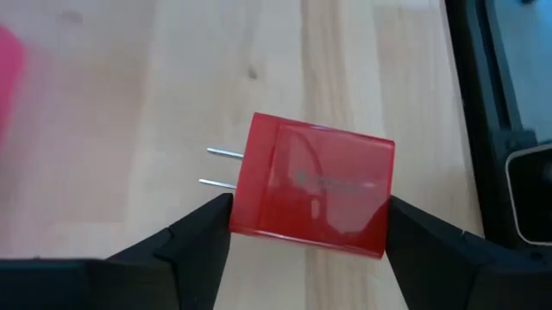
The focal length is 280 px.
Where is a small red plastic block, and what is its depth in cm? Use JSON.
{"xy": [313, 192], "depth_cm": 9.9}
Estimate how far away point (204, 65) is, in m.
0.17
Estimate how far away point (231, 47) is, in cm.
17.2
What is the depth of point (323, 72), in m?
0.17
